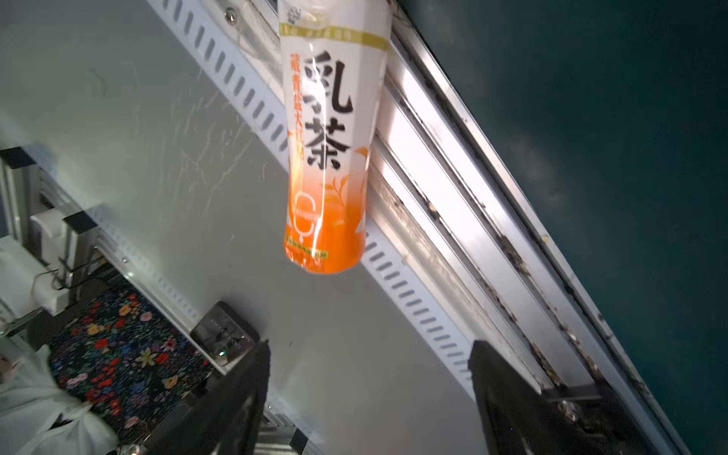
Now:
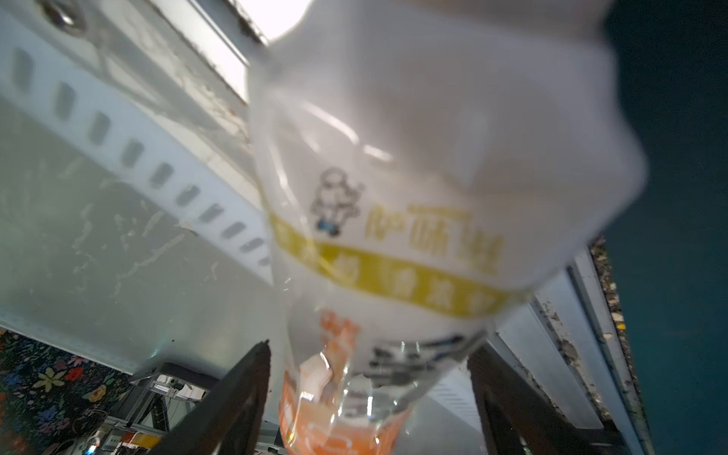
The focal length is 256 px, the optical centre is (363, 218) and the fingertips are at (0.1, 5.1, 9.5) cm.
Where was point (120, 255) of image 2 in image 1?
[218, 165]
